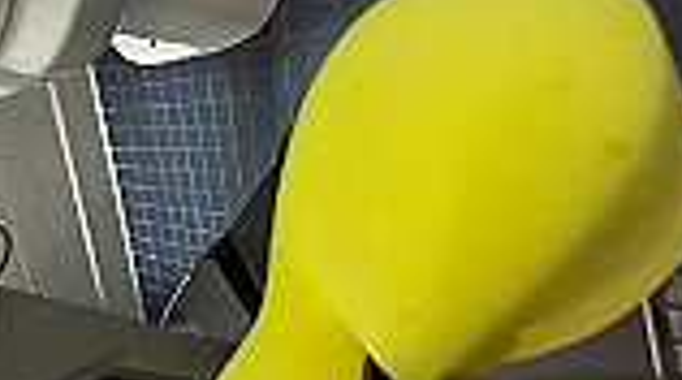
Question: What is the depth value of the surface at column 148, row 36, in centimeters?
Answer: 64 centimeters.

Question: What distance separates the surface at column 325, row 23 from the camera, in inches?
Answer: 26 inches.

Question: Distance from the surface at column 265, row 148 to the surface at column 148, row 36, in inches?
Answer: 11 inches.

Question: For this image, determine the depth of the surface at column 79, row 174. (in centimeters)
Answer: 103 centimeters.

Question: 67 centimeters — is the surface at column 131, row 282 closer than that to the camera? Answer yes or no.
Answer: No.

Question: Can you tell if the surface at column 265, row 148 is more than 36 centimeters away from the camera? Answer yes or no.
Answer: Yes.

